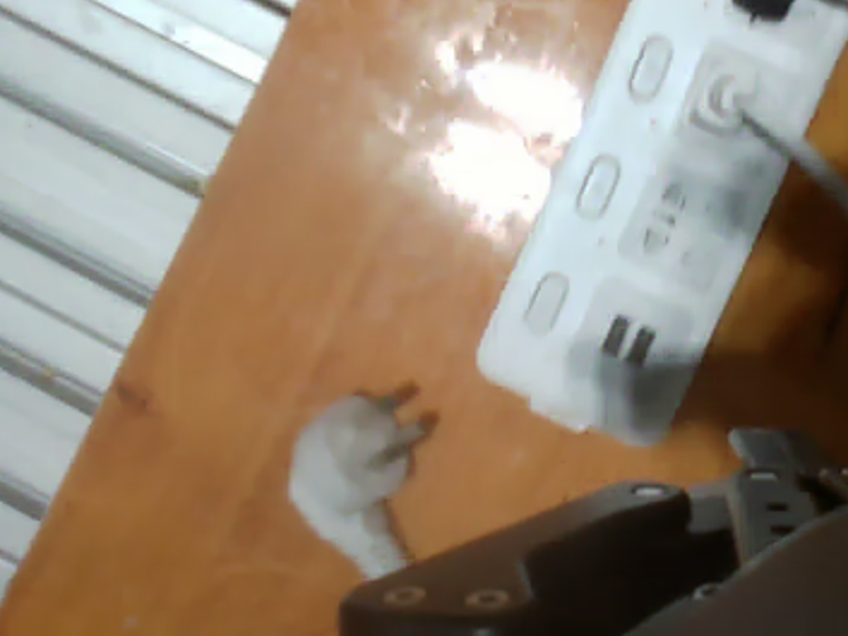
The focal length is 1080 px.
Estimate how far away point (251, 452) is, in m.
0.400
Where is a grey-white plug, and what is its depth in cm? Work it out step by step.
Location: (354, 442)
Endpoints: (345, 552), (365, 397)
Span in the image = √((365 − 345)² + (552 − 397)²) = 156 px
Physical span ≈ 5.5 cm
Depth = focal length × physical span / span in the image = 1080 × 5.5 / 156 = 38.1 cm
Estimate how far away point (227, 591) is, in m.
0.402
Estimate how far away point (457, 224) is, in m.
0.392
